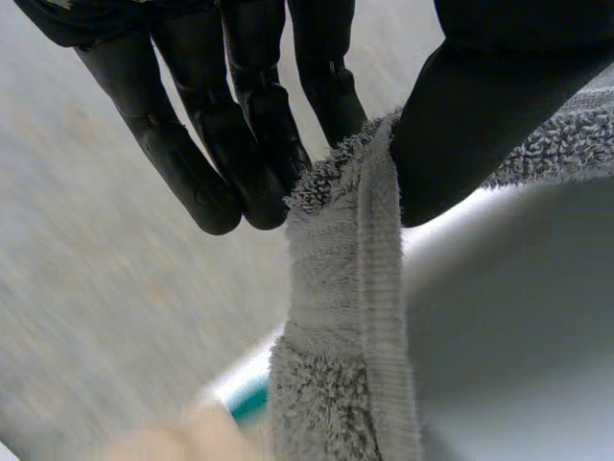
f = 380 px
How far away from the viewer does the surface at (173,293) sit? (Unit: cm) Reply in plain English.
The distance from the camera to the surface at (173,293) is 54.3 centimeters.
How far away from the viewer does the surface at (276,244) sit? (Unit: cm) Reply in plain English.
The distance from the camera to the surface at (276,244) is 58.1 centimeters.
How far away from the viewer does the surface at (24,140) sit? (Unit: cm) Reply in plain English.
The distance from the camera to the surface at (24,140) is 47.5 centimeters.
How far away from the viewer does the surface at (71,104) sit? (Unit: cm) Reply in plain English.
The distance from the camera to the surface at (71,104) is 48.7 centimeters.
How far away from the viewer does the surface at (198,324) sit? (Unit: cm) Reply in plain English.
The distance from the camera to the surface at (198,324) is 55.6 centimeters.
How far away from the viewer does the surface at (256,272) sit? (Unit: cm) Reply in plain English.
The distance from the camera to the surface at (256,272) is 57.5 centimeters.
